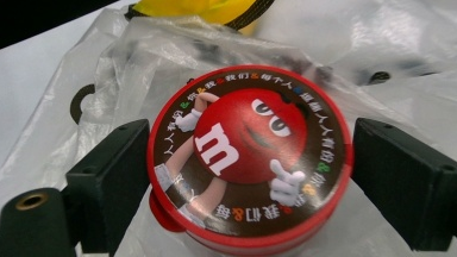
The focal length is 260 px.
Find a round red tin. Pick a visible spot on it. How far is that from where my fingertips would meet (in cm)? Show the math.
Where the fingertips would meet: at (248, 129), depth ≈ 11.2 cm
Round red tin: at (250, 160), depth ≈ 7.6 cm
Ahead = object depth - fingertip depth = 7.6 - 11.2 = -3.6 cm
Right of the fingertips ≈ -0.2 cm
Down from the fingertips ≈ 0.7 cm
Straight-line distance = √(ahead² + right² + down²) = √((-3.6)² + (-0.2)² + 0.7²) = 3.7 cm
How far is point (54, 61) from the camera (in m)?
0.229
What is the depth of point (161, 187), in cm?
6.9
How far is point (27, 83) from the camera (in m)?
0.215
